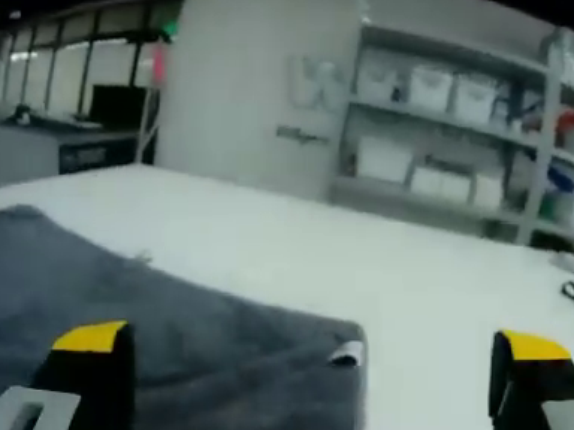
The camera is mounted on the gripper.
please estimate depth for the small pale tag @ <347, 351> 0.34 meters
Need the farther of the towel @ <135, 317> and the spot at pixel <304, 218> from the camera. the spot at pixel <304, 218>
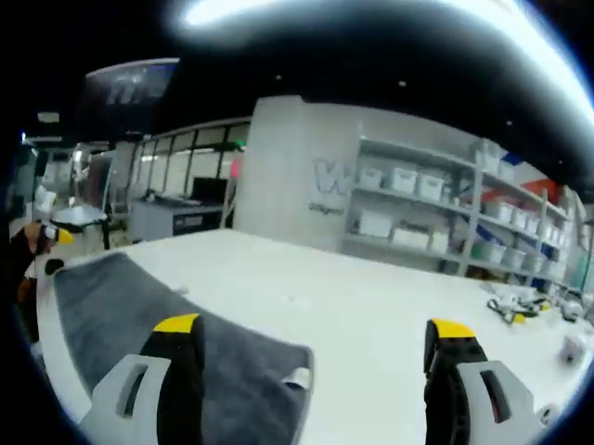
please estimate depth for the small white tag @ <297, 377> 0.22 meters
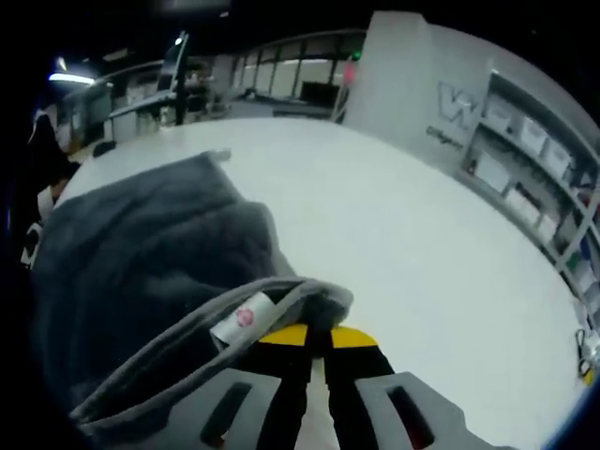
please estimate depth for the broad white matte tabletop @ <403, 244> 0.22 meters
